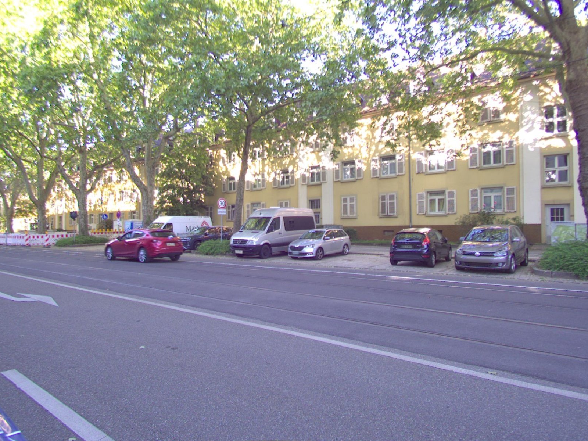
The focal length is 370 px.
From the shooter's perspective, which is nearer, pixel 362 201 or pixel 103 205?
pixel 362 201

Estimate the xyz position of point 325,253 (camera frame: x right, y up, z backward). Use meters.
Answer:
(1.54, -1.54, -18.11)

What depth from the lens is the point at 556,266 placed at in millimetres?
11721

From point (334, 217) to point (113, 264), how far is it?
19685 mm

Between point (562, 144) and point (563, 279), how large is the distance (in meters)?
14.7

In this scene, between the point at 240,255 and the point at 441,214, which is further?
the point at 441,214

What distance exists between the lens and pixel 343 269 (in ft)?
45.0

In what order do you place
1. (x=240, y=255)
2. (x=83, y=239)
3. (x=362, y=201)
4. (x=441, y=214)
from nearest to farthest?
1. (x=240, y=255)
2. (x=441, y=214)
3. (x=362, y=201)
4. (x=83, y=239)

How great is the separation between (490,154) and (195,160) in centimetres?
2526

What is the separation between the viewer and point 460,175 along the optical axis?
84.1 ft

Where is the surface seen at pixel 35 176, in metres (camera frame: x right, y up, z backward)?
(-35.46, 5.81, -48.39)

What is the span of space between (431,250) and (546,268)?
3.47 m

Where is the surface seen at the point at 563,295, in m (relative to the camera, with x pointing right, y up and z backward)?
(5.43, -1.48, -7.73)

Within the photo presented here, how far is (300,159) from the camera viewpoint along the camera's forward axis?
3323 centimetres

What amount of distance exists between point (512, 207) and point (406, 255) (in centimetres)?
1347

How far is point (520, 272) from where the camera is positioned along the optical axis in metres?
12.7

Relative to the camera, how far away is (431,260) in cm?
1417

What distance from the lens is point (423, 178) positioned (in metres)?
27.1

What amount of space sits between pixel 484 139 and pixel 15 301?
26.2 metres

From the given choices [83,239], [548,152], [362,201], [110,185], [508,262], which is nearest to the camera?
[508,262]

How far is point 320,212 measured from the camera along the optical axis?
32.0 m

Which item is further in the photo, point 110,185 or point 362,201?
point 110,185

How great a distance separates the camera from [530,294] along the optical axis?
25.5ft
